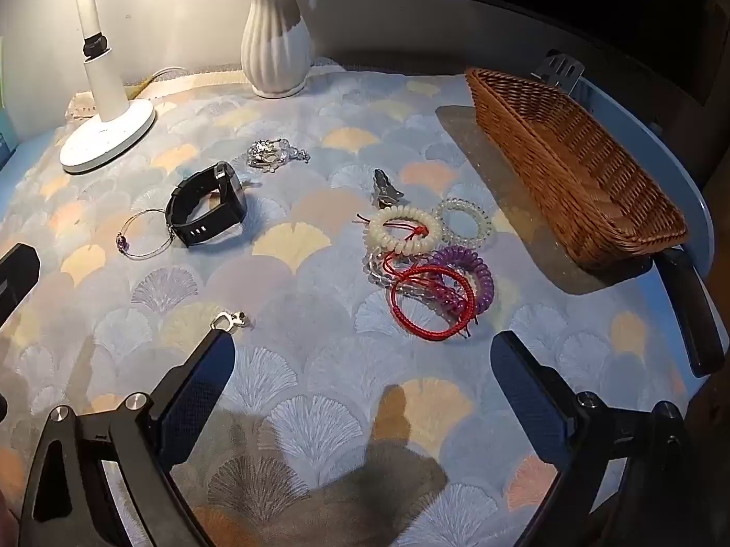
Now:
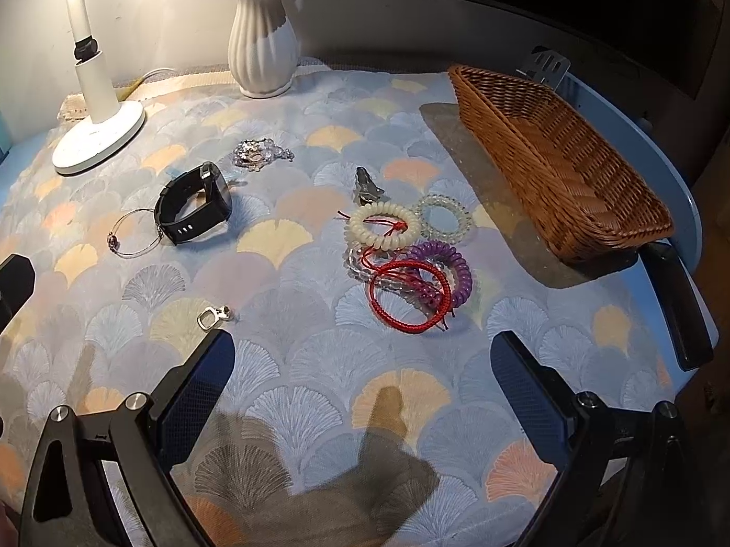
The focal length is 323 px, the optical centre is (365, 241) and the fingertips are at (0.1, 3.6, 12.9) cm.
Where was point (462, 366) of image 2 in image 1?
[484, 375]
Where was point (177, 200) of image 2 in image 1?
[189, 201]
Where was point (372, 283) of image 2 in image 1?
[394, 289]
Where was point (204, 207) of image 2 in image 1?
[218, 208]
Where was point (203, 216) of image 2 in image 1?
[216, 218]
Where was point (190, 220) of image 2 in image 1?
[203, 221]
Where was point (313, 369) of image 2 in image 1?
[332, 378]
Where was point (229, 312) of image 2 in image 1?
[244, 318]
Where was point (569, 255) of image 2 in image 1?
[588, 261]
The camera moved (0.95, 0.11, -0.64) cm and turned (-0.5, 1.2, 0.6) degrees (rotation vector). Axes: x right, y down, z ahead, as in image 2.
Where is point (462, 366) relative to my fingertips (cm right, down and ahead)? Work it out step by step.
Same point in image 1: (484, 375)
Lens distortion: too large to triangulate
Depth ≈ 18.7 cm
Right of the camera ≈ 6.1 cm
Down from the camera ≈ 7.9 cm
From the fingertips = (right, down, depth) - fingertips = (6.1, 7.9, 18.7) - (0.1, 3.6, 12.9) = (6.0, 4.3, 5.8) cm
Between the fingers? no
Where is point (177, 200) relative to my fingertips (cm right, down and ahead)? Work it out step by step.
Same point in image 1: (189, 201)
Lens distortion: too large to triangulate
Depth ≈ 24.8 cm
Right of the camera ≈ -16.5 cm
Down from the camera ≈ -3.6 cm
From the fingertips = (right, down, depth) - fingertips = (-16.5, -3.6, 24.8) - (0.1, 3.6, 12.9) = (-16.6, -7.2, 11.9) cm
Between the fingers? no
